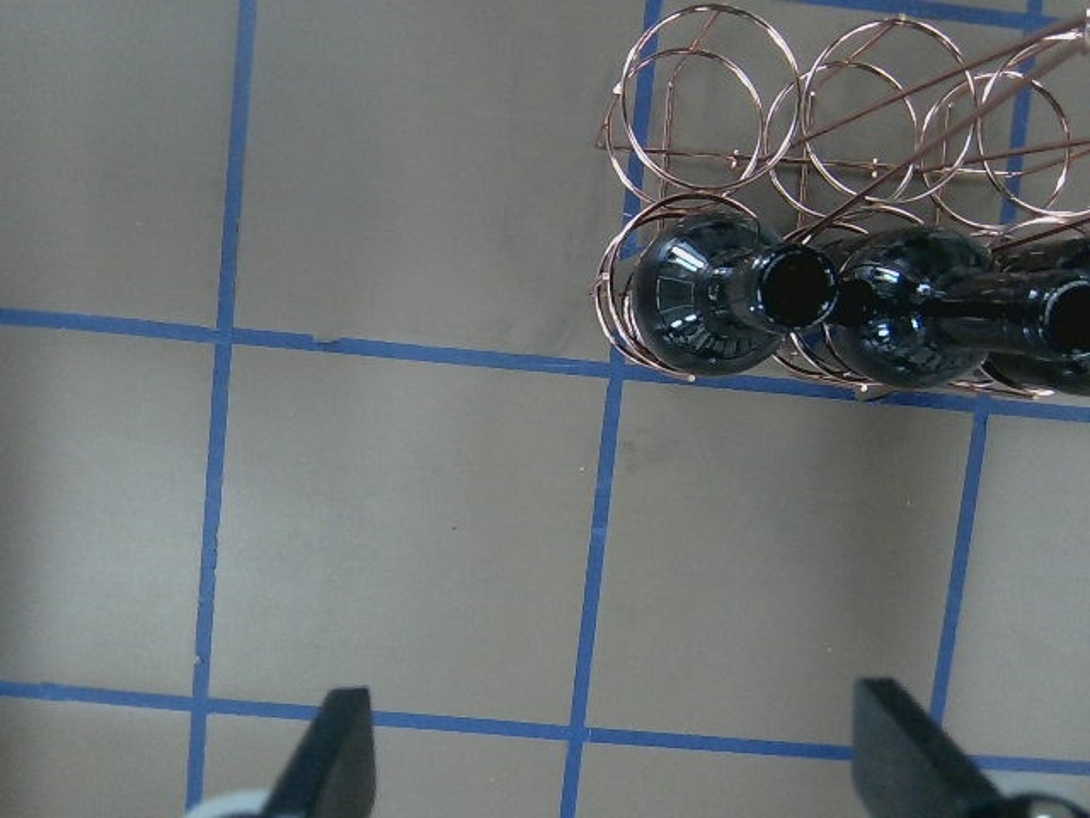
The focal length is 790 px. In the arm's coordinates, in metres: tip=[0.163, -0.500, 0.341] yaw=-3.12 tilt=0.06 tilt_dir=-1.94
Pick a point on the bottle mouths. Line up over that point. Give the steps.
Bottle mouths: pixel (796, 287)
Going straight down, the gripper lands at: (557, 481)
Offset right in the picture ≈ 0.067 m
Offset up in the picture ≈ 0.092 m
Picture right, in the arm's axes = (cos(yaw), sin(yaw)) = (cos(-3.12), sin(-3.12)) = (-1.000, -0.022)
Picture up, in the arm's axes = (-sin(yaw), cos(yaw)) = (0.022, -1.000)
Move = offset right · picture right + offset up · picture up = 0.067 · (-1.000, -0.022) + 0.092 · (0.022, -1.000) = (-0.065, -0.093) m
New position = tip + move = (0.163, -0.500) + (-0.065, -0.093) = (0.098, -0.593) m
Length of the move = √((-0.065)² + (-0.093)²) = 0.113 m
Lined up already (within 0.02 m)? 0.113 ≥ 0.02, so no
